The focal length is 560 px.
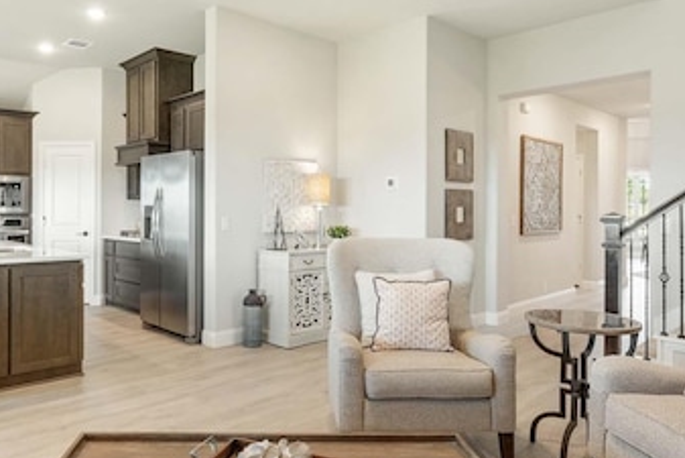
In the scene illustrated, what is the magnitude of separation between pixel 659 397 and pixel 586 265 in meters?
7.25

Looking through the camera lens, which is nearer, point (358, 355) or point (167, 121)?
point (358, 355)

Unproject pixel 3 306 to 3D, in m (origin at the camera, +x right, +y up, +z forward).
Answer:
(-2.30, -0.52, 3.51)

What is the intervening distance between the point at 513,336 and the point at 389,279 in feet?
10.3

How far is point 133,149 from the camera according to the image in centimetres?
631

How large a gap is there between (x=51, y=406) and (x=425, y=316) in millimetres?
2329

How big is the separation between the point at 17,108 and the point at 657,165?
23.6 feet

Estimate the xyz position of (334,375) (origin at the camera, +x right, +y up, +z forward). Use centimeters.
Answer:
(-6, -69, 271)

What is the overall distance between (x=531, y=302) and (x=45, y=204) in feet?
20.4

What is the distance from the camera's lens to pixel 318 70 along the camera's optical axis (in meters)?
5.77

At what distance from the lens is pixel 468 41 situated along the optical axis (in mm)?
5954

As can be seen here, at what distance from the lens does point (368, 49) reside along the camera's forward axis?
18.8 ft

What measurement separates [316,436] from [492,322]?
4635 mm

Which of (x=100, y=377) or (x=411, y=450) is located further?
(x=100, y=377)

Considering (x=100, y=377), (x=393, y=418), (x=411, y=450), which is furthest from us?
(x=100, y=377)

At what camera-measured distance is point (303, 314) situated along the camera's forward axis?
5.16m

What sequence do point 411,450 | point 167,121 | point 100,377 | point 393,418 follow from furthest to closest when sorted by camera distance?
1. point 167,121
2. point 100,377
3. point 393,418
4. point 411,450

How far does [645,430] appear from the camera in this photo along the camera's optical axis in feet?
7.17

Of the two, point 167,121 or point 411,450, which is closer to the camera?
point 411,450

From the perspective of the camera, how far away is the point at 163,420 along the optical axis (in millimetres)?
3149

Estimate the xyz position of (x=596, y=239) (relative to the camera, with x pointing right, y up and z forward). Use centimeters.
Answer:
(388, -14, 935)

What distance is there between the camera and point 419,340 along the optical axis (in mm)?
2914

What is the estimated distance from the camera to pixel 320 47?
5.79 meters
